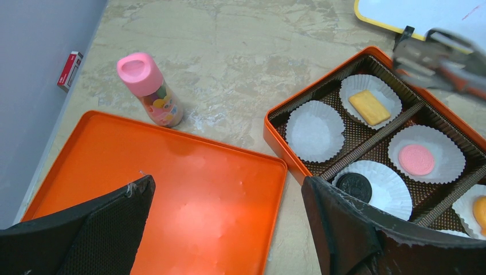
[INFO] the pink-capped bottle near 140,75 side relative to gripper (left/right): Left
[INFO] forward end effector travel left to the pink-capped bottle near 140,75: 150 mm
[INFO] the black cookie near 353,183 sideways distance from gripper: 143 mm right
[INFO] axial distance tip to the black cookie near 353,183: 87 mm
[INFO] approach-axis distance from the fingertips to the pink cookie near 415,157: 124 mm
